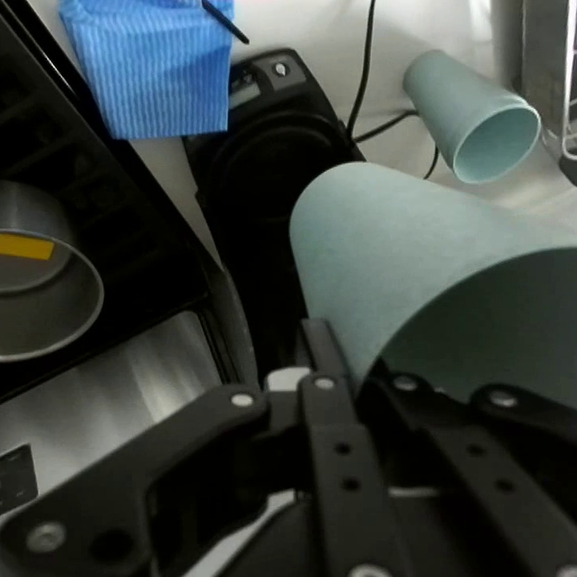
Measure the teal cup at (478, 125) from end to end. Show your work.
Real span ≈ 15.8 cm
Endpoints: (413, 60), (517, 164)
Apparent span = √((517 - 413)² + (164 - 60)²) = 147 px
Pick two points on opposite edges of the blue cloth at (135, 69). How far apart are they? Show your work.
Real span ≈ 13.8 cm
Endpoints: (82, 69), (228, 69)
Apparent span = 228 - 82 = 146 px
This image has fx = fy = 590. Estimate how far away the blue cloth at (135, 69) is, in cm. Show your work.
Distance from the camera = focal length · real span / apparent span = 590 · 13.8 / 146 = 55.8 cm
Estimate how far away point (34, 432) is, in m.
0.68
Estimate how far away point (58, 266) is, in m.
0.67
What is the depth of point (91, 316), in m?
0.62
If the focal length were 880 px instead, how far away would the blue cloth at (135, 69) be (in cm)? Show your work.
Distance from the camera = focal length · real span / apparent span = 880 · 13.8 / 146 = 83.2 cm
